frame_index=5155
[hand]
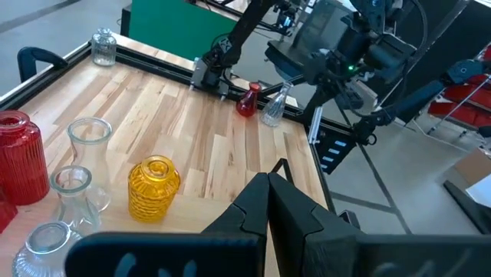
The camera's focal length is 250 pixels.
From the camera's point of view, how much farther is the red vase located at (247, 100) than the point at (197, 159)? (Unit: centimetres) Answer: How much farther the red vase located at (247, 100) is than the point at (197, 159) from the camera: 18.9 cm.
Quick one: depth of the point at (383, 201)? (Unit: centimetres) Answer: Measured from the camera, the point at (383, 201) is 225.2 cm away.
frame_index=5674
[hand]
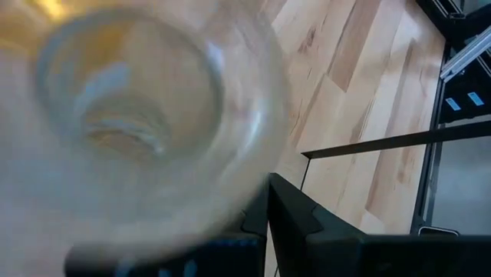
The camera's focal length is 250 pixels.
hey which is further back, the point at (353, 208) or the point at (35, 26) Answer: Measured from the camera, the farther of the point at (353, 208) and the point at (35, 26) is the point at (353, 208).
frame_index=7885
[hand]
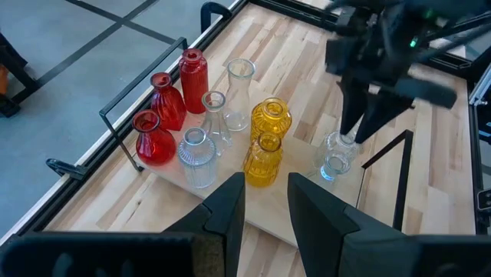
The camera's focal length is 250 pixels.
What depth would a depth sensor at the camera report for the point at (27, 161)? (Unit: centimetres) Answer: Measured from the camera, the point at (27, 161) is 136.2 cm away.
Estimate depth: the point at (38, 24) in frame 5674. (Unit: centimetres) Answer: The scene depth at the point at (38, 24) in frame 5674 is 16.8 cm.
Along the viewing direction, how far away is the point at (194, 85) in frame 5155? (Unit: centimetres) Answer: The depth of the point at (194, 85) in frame 5155 is 80.7 cm.
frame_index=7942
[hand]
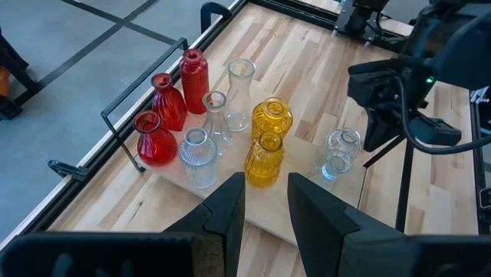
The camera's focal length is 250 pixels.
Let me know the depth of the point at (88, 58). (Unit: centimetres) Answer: The point at (88, 58) has a depth from the camera of 183.3 cm.
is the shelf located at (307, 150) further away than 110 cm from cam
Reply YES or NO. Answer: NO
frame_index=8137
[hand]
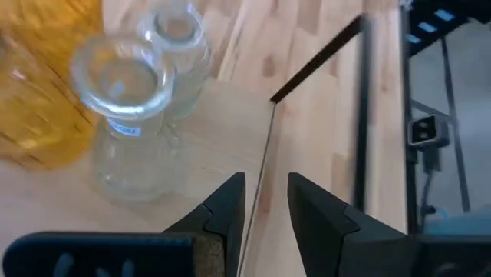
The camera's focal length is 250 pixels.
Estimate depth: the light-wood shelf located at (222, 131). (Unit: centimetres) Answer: The light-wood shelf located at (222, 131) sits 25.1 cm from the camera.
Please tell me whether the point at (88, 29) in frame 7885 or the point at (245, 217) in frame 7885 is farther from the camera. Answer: Seen from the camera, of the point at (88, 29) in frame 7885 and the point at (245, 217) in frame 7885 the further one is the point at (88, 29) in frame 7885.
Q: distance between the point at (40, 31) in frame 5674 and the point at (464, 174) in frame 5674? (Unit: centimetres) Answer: The segment joining the point at (40, 31) in frame 5674 and the point at (464, 174) in frame 5674 has a length of 294.8 cm.
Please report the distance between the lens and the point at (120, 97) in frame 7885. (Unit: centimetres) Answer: The distance from the camera to the point at (120, 97) in frame 7885 is 37.5 cm.
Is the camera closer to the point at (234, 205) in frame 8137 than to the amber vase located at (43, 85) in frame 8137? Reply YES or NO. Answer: YES
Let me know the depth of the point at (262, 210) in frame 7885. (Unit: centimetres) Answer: In camera coordinates, the point at (262, 210) in frame 7885 has a depth of 42.8 cm.
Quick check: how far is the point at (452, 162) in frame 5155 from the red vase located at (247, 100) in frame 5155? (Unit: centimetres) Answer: The direct distance between the point at (452, 162) in frame 5155 and the red vase located at (247, 100) in frame 5155 works out to 412.9 cm.
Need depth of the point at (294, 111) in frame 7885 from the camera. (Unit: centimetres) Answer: The distance from the camera to the point at (294, 111) in frame 7885 is 61.2 cm.
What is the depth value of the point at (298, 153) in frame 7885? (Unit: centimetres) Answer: The depth of the point at (298, 153) in frame 7885 is 49.7 cm.
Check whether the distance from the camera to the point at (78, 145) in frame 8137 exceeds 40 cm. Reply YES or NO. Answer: NO
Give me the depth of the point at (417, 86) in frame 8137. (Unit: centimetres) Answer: The range from the camera to the point at (417, 86) in frame 8137 is 176.2 cm.
